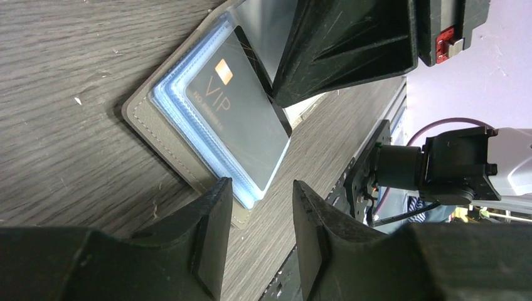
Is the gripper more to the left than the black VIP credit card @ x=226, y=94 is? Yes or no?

No.

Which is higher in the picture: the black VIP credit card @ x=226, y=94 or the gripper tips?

The black VIP credit card @ x=226, y=94.

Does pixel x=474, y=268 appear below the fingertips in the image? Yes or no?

Yes.

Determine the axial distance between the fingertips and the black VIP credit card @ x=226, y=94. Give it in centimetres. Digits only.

3.1

